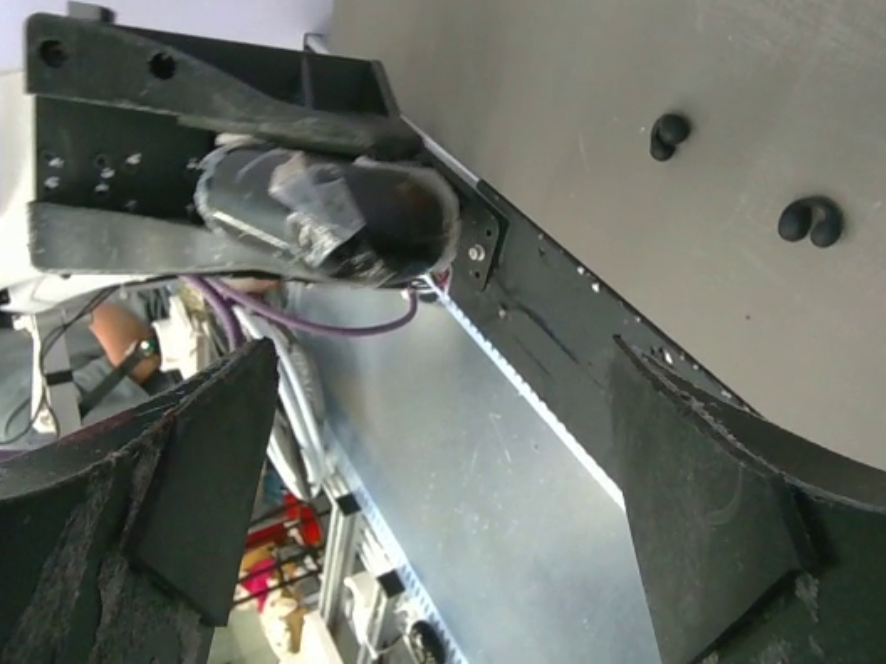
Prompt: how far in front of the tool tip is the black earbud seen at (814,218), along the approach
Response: 13.3 centimeters

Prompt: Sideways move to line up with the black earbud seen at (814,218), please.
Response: right 17.1 centimeters

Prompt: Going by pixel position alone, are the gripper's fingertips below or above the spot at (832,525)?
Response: above

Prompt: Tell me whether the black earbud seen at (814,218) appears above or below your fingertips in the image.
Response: above

